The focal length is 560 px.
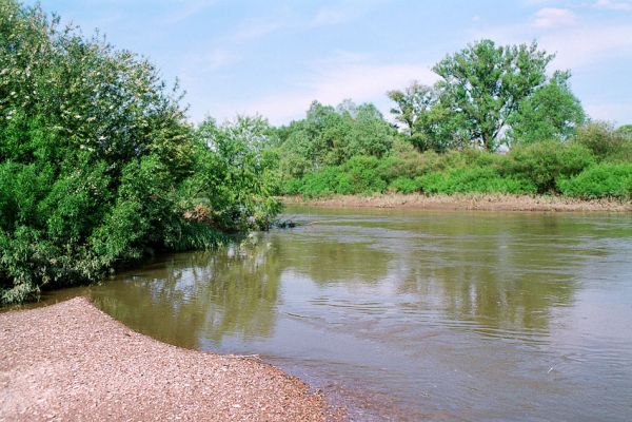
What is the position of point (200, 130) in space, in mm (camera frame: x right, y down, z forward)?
(-6007, -4197, 29062)

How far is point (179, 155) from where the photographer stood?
76.8ft

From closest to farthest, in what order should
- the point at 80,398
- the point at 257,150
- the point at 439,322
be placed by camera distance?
1. the point at 80,398
2. the point at 439,322
3. the point at 257,150

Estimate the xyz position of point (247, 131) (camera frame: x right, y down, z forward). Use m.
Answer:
(-3.77, -4.35, 30.52)

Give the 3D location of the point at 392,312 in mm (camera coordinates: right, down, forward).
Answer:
(1914, 2547, 13984)

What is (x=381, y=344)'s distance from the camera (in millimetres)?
11383

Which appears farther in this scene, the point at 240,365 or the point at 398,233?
the point at 398,233

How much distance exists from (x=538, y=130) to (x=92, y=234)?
61.6 metres

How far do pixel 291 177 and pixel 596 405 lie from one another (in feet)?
233

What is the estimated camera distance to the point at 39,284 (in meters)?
16.0

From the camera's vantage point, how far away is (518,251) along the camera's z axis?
941 inches

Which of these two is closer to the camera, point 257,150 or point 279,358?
point 279,358

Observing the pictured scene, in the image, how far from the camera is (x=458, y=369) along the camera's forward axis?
32.3 feet

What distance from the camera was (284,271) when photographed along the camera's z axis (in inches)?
801

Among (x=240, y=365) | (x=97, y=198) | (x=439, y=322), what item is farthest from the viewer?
(x=97, y=198)

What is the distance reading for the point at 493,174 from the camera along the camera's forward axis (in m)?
56.7

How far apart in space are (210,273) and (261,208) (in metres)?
12.0

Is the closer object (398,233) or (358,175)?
(398,233)

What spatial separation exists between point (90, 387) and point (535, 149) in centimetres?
5230

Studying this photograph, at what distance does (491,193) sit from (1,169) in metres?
45.6

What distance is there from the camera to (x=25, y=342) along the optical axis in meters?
10.5

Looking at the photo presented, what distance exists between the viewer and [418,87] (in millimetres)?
77000

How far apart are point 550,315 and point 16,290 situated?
13.5 metres
